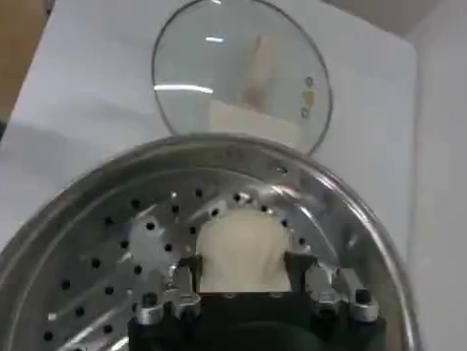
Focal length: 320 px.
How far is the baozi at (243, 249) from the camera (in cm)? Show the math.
Actual span ≈ 5.8 cm
Endpoints: (197, 249), (287, 249)
Span in the image = 287 - 197 = 90 px
Depth = focal length × actual span / span in the image = 320 × 5.8 / 90 = 20.6 cm
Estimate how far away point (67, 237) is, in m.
0.238
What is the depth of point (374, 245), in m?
0.243
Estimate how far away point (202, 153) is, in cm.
23.1
